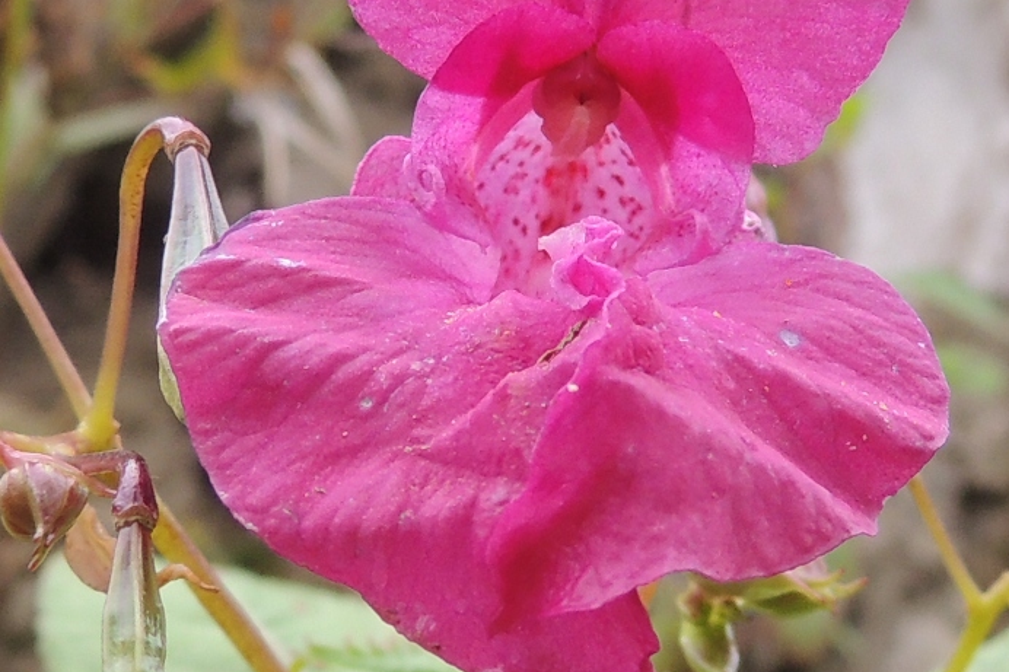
At what distance from the camera does the magenta petal near 390,426 appear?
1. 5 in
2. 3 in
Answer:
2.
From this vantage point, how far off is the seed pod near 131,612?
1. 5 in
2. 3 in
Answer:
2.
Camera-to-point 489,142 range?
1. 6 in
2. 3 in
Answer:
2.
i need the depth for the red-tinged stem near 126,268
1. 25 in
2. 6 in
3. 13 in
4. 3 in
Answer:
4.
How far away does point 406,595 sit from the point where this was shot?
1. 6 in
2. 1 in
3. 3 in
Answer:
3.
What distance separates point 509,349 from the camera?
1. 9 in
2. 3 in
3. 5 in
Answer:
2.
Check whether the distance from the camera to point 738,505 exceeds 2 in.
1. No
2. Yes
Answer:
2.
